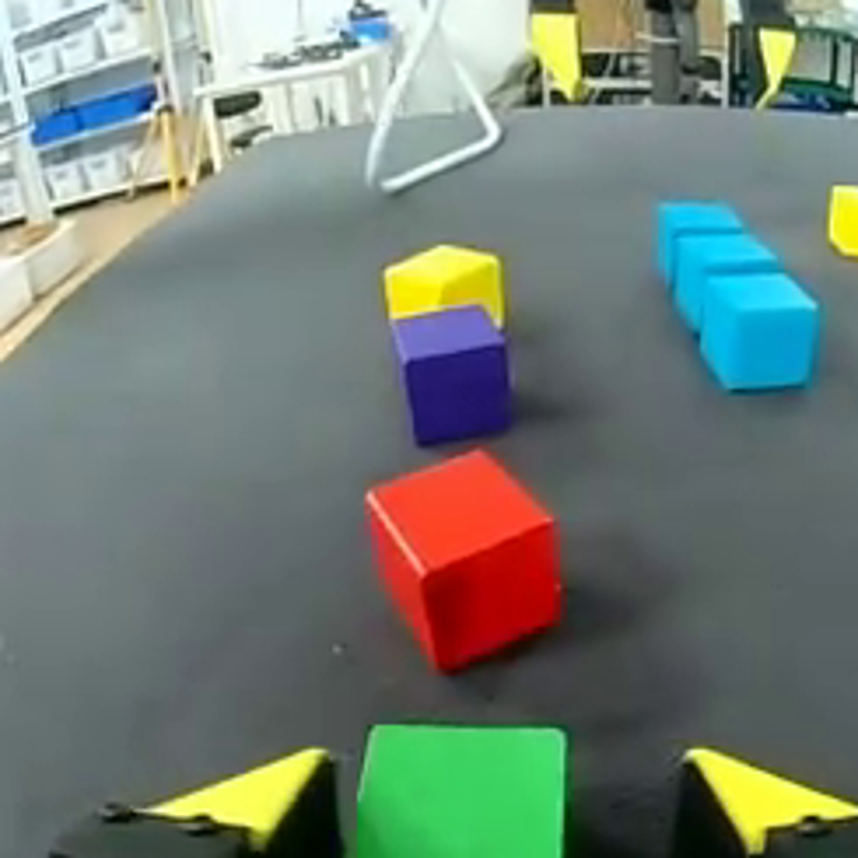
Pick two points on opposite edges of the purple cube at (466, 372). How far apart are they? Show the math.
Actual span ~ 3.0 cm
Opposite edges: (403, 385), (506, 364)
Span in pixels = sqrt((506 - 403)**2 + (385 - 364)**2) = 105 px
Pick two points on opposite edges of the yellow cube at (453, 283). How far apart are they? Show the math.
Actual span ~ 4.1 cm
Opposite edges: (386, 279), (498, 286)
Span in pixels = sqrt((498 - 386)**2 + (286 - 279)**2) = 112 px
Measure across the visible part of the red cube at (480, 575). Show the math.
Actual span ~ 4.0 cm
Opposite edges: (431, 470), (511, 641)
Span in pixels = sqrt((511 - 431)**2 + (641 - 470)**2) = 189 px
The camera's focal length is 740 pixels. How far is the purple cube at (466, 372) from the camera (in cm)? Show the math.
Distance from the camera = focal length * actual span / span in pixels = 740 * 3.0 / 105 = 21.1 cm
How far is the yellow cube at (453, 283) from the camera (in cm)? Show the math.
Distance from the camera = focal length * actual span / span in pixels = 740 * 4.1 / 112 = 27.1 cm
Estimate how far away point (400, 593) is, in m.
0.16
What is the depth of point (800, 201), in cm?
41.6
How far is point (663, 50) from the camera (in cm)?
229.6
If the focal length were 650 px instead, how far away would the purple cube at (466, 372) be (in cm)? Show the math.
Distance from the camera = focal length * actual span / span in pixels = 650 * 3.0 / 105 = 18.6 cm
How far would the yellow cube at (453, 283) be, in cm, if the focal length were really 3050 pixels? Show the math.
Distance from the camera = focal length * actual span / span in pixels = 3050 * 4.1 / 112 = 111.7 cm
